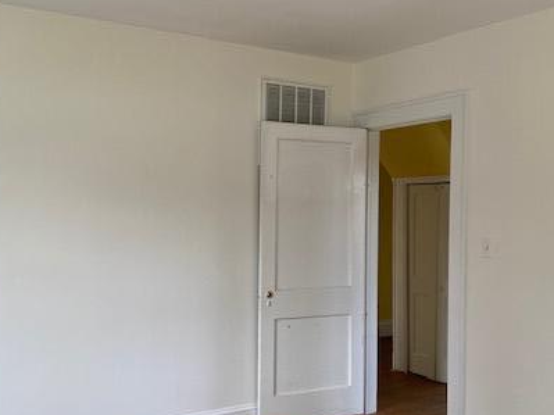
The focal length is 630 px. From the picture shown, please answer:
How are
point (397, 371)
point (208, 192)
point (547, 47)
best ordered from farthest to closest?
point (397, 371)
point (208, 192)
point (547, 47)

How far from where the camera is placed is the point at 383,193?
7.71 meters

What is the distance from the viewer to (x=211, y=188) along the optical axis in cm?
414

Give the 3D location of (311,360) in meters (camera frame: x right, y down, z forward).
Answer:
(0.24, 1.07, 4.43)

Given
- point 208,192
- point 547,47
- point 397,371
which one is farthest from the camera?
point 397,371

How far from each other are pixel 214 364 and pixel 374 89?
225cm

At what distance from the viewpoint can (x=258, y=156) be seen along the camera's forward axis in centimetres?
432

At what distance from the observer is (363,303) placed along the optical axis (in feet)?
15.3

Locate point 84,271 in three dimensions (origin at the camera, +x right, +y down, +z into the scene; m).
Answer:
(-1.13, 0.37, 3.68)

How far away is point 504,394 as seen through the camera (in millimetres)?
3641

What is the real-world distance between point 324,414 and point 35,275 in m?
2.21

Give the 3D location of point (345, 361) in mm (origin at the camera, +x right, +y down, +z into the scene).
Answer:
(491, 1113, 4561)

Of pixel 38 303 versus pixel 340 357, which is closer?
pixel 38 303

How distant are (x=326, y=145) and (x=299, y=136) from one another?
238 millimetres

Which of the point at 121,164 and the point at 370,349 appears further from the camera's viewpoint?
the point at 370,349

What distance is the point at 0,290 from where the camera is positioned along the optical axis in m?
3.43

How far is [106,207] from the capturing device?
3.75 m

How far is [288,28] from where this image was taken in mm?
3860

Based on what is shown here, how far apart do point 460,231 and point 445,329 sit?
1996mm

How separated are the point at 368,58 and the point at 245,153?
47.1 inches

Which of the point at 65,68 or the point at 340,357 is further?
the point at 340,357

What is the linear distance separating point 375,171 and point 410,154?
1.41 meters

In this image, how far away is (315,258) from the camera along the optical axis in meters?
4.45
